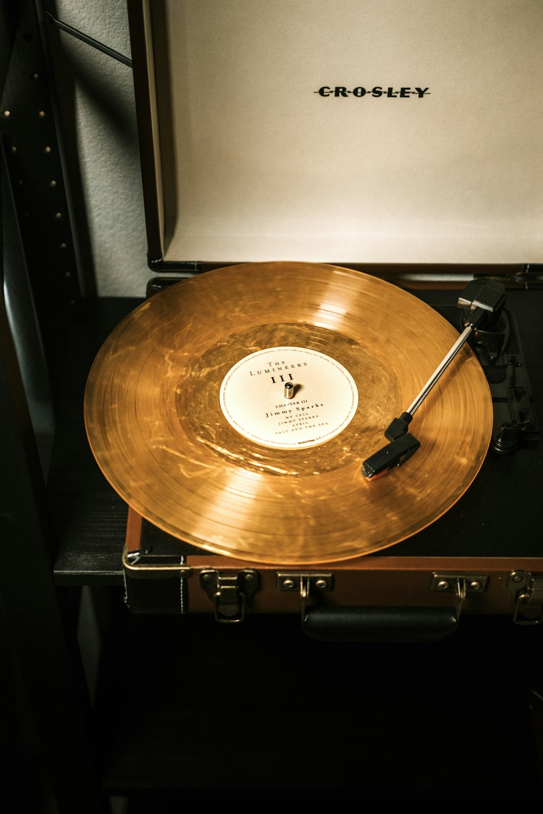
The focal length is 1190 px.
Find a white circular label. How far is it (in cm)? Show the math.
Position in the image: (281, 411)
Edges: (219, 396), (357, 400)
Size in the image = sqrt((357 - 219)^2 + (400 - 396)^2) = 138 px
Physical size ≈ 10.3 cm
Depth = focal length * physical size / size in the image = 1190 * 10.3 / 138 = 88.8 cm
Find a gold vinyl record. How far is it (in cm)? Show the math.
Position in the image: (273, 434)
Edges: (84, 402), (492, 421)
Size in the image = sqrt((492 - 84)^2 + (421 - 402)^2) = 408 px
Physical size ≈ 29.8 cm
Depth = focal length * physical size / size in the image = 1190 * 29.8 / 408 = 86.9 cm
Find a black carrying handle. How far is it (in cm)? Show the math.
Position in the image: (378, 624)
Edges: (302, 623), (456, 624)
Size in the image = sqrt((456 - 302)^2 + (624 - 623)^2) = 154 px
Physical size ≈ 10.7 cm
Depth = focal length * physical size / size in the image = 1190 * 10.7 / 154 = 82.7 cm
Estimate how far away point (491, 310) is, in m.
0.90
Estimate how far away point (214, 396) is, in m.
0.88
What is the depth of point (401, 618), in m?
0.82
